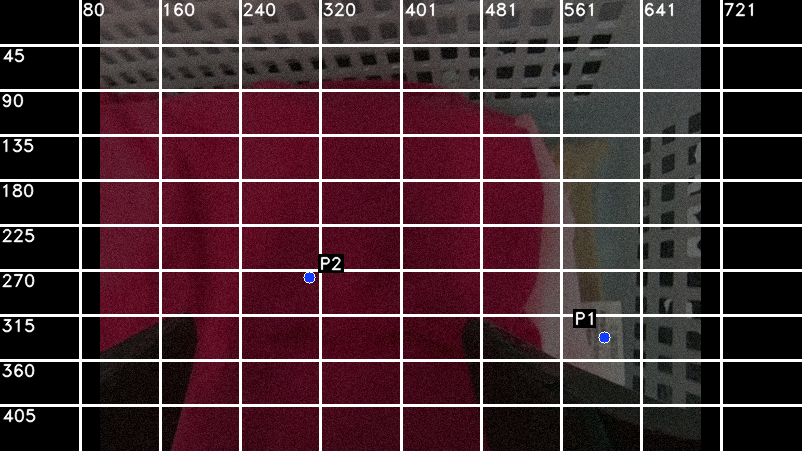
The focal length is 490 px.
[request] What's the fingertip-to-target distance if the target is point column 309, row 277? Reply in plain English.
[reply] The fingertips are 1 inch from point column 309, row 277.
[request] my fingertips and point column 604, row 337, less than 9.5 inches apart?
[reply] yes
